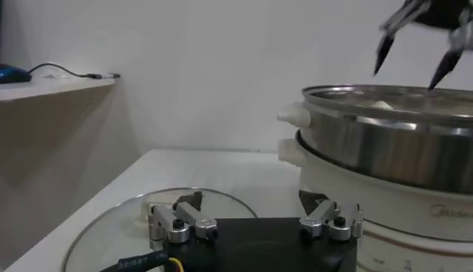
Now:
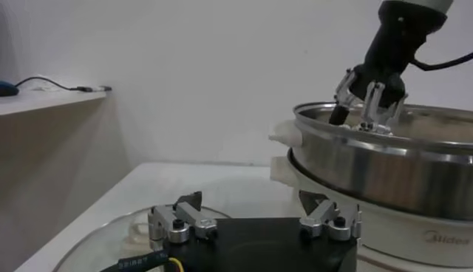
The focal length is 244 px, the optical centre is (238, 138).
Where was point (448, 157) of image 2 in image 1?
[459, 130]
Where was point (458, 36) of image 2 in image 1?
out of view
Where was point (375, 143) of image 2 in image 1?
[384, 119]
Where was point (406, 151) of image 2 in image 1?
[415, 125]
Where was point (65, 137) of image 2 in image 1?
[76, 124]
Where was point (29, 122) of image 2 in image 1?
[41, 109]
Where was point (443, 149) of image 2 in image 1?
[454, 122]
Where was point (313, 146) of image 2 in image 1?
[322, 125]
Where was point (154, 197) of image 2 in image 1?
[163, 181]
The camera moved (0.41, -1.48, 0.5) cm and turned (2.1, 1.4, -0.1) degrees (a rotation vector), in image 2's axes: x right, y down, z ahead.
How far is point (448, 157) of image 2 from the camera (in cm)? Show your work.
Match in image 1: (459, 130)
Lens distortion: small
Without the rotation = (459, 130) rotated by (-2.1, -1.4, 0.1) degrees = (448, 139)
Disparity in y = 139 - 157 = -18 px
Pixels from centre = 139 - 138 = 1 px
Depth = (focal length · move down - pixels from centre · move ahead) / disparity = (244 · (-1.48) - 1 · 0.5) / (-18) = (-361.12 - 0.5) / (-18) = -361.62 / (-18) = 20.1 cm
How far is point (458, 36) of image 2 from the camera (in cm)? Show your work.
Match in image 1: out of view, so can't triangulate
Depth ≈ 59.3 cm
